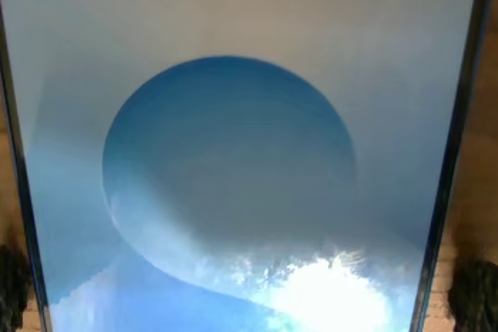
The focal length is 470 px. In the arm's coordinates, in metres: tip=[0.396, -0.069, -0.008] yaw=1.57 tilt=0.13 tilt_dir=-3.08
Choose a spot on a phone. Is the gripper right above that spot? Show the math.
Phone: pixel (239, 7)
Going straight down, the gripper lands at: (232, 288)
Error right in the picture ≈ 0.001 m
Error up in the picture ≈ 0.057 m
Picture right, in the arm's axes = (cos(yaw), sin(yaw)) = (cos(1.57), sin(1.57)) = (0.001, 1.000)
Picture up, in the arm's axes = (-sin(yaw), cos(yaw)) = (-1.000, 0.001)
Move = error right × picture right + error up × picture up = 0.001 × (0.001, 1.000) + 0.057 × (-1.000, 0.001) = (-0.057, 0.001) m
New position = tip + move = (0.396, -0.069) + (-0.057, 0.001) = (0.339, -0.068) m
Distance to move = √((-0.057)² + 0.001²) = 0.057 m
Lined up (within 0.02 m)? 0.057 ≥ 0.02, so no
